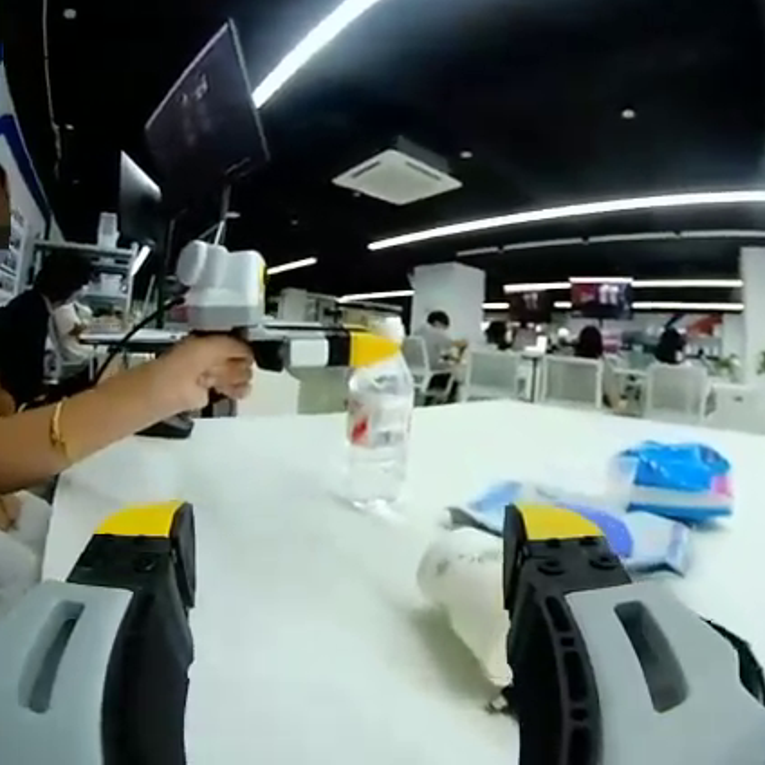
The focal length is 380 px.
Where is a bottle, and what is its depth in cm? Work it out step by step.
Location: (381, 390)
Endpoints: (347, 428), (408, 432)
Apparent size = sqrt((408 - 347)^2 + (432 - 428)^2) = 61 px
Real size: about 5.8 cm
Distance = focal length * real size / apparent size = 380 * 5.8 / 61 = 36.1 cm
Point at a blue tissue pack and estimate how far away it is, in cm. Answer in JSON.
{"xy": [637, 549], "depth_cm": 19.3}
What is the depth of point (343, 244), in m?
5.314
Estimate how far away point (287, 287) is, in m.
5.767
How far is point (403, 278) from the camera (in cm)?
520.1
